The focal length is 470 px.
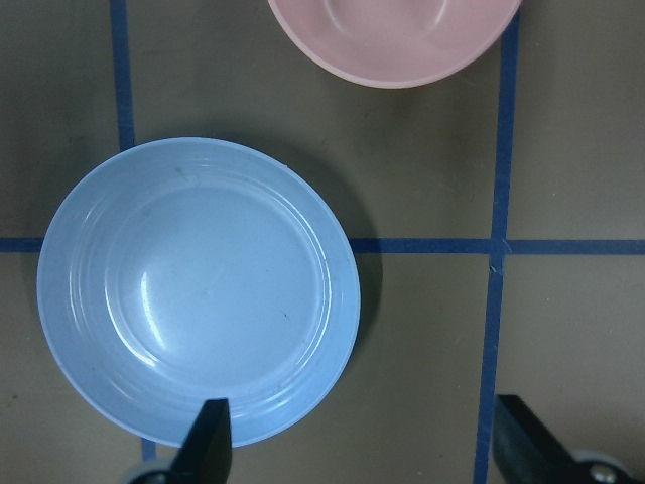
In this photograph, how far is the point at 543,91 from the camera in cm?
28.8

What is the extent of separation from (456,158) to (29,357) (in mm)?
319

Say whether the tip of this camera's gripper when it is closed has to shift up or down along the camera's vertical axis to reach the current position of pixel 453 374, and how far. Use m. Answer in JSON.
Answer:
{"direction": "down", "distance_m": 0.033}

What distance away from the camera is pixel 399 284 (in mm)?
310

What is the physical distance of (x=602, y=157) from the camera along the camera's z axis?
29.5 cm

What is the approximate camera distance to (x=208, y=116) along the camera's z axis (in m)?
0.293

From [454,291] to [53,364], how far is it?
0.280 m

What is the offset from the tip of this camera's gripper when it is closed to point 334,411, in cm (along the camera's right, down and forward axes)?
(-0.7, 6.1, 16.7)

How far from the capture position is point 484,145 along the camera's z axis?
29.4cm

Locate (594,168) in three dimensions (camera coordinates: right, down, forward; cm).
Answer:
(16.9, -4.4, 29.6)

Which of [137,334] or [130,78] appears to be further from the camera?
[137,334]

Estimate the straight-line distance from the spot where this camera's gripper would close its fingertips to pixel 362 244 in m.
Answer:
0.157

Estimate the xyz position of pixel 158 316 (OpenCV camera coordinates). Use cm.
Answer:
(-11.3, 5.1, 31.0)

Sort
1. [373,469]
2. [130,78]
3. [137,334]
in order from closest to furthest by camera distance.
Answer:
[130,78] → [137,334] → [373,469]

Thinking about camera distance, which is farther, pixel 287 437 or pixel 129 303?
pixel 287 437

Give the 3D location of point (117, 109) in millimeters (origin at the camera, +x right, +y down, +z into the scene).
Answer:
(-133, -81, 293)

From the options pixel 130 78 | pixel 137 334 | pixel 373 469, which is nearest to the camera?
pixel 130 78

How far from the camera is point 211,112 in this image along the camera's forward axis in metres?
0.293

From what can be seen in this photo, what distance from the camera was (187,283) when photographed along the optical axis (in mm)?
307

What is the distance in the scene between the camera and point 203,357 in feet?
1.034

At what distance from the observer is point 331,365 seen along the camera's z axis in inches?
11.87

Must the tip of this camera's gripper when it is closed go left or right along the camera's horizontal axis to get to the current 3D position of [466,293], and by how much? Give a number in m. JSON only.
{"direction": "right", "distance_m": 0.081}

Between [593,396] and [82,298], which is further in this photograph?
[593,396]

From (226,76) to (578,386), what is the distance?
1.029 feet

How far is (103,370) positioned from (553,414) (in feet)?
1.014

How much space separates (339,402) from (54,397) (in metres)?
0.200

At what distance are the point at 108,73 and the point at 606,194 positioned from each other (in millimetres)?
324
